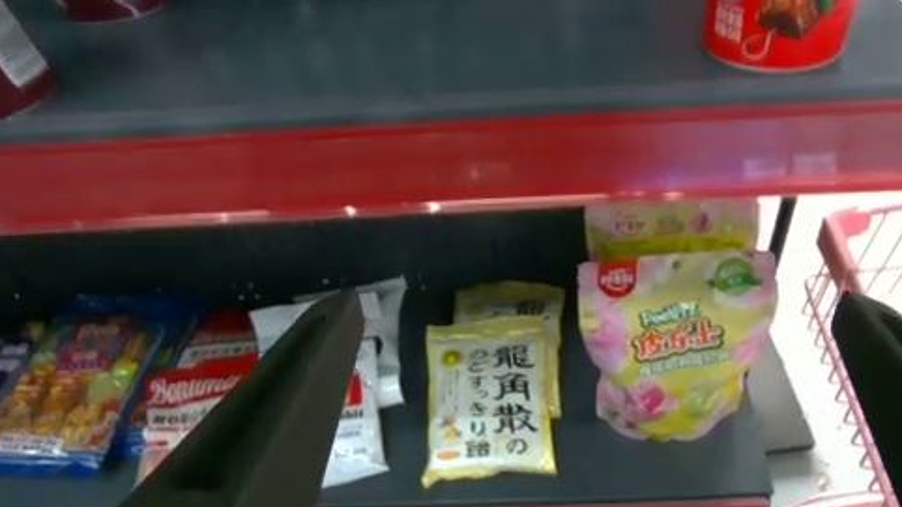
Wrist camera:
the yellow packet near (x=485, y=356) - width: 11.9 centimetres
more remote of the yellow packet near (x=485, y=356) and the can near (x=771, y=32): The yellow packet
